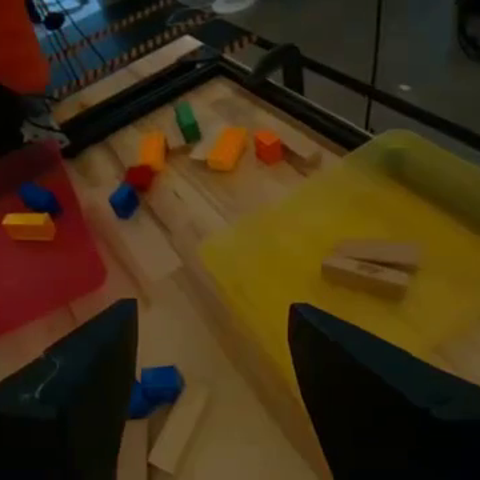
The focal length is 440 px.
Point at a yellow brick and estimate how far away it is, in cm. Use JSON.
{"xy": [28, 228], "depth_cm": 55.6}
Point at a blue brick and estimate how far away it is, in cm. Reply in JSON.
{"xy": [36, 200], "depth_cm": 57.8}
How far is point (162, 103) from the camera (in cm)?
71.6
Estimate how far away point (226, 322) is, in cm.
43.3
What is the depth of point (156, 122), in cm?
69.1
